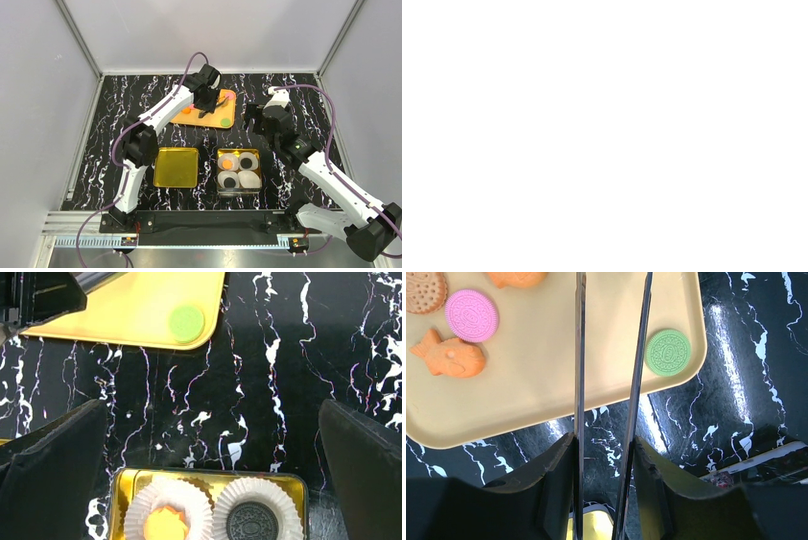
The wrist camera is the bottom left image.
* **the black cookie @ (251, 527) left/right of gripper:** Right
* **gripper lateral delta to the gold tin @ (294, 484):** Right 7.1 centimeters
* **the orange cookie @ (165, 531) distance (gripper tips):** 24.5 centimeters
